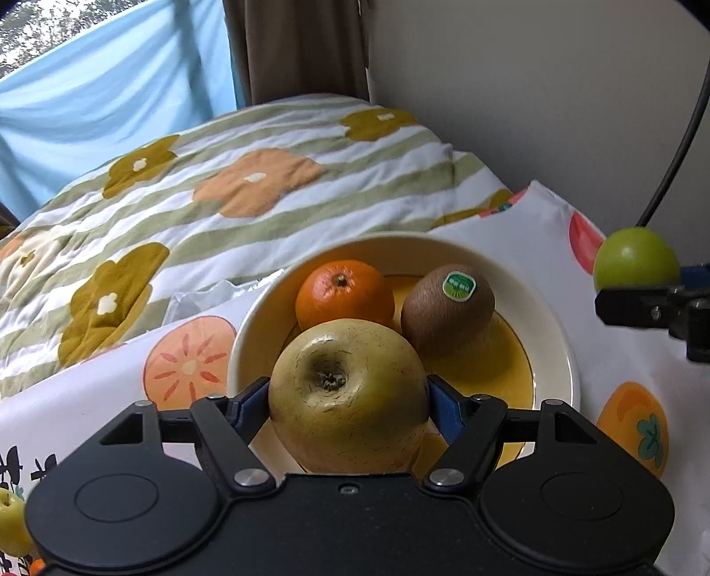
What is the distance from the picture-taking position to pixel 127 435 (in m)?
0.08

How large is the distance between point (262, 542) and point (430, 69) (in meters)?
1.14

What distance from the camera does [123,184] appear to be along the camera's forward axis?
29.67 inches

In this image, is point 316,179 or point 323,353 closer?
point 323,353

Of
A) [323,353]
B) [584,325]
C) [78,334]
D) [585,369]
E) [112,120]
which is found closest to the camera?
[323,353]

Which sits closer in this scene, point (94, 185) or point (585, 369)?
point (585, 369)

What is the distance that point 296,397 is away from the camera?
4.49 inches

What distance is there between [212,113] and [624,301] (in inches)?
59.91

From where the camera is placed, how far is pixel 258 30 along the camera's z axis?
0.85 m

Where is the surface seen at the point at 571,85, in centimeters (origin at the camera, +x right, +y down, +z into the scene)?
(48.6, -48.6, 47.4)

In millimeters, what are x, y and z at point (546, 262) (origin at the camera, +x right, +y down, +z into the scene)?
(175, -40, 255)

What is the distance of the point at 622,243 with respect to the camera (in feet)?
0.39

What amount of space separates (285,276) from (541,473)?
181 millimetres

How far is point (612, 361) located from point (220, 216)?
0.65m

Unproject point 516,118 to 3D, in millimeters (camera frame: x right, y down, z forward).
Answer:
(430, -486, 670)

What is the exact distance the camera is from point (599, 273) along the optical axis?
127 mm

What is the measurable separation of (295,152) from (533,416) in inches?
31.56

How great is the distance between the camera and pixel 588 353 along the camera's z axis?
0.20m

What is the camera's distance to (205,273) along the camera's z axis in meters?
0.50

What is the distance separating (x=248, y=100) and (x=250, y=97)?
0.02 m

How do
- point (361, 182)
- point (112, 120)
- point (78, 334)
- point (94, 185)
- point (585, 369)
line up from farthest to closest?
1. point (112, 120)
2. point (94, 185)
3. point (361, 182)
4. point (78, 334)
5. point (585, 369)

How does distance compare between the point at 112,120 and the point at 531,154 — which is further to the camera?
the point at 112,120

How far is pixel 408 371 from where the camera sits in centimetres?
11.7
